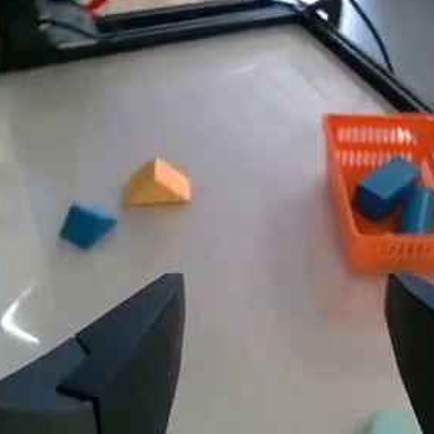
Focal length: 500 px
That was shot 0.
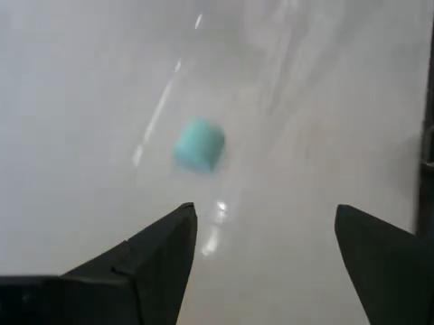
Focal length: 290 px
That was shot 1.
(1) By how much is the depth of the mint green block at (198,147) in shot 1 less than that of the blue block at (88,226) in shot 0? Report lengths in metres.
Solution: 0.159
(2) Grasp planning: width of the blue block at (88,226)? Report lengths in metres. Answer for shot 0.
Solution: 0.035
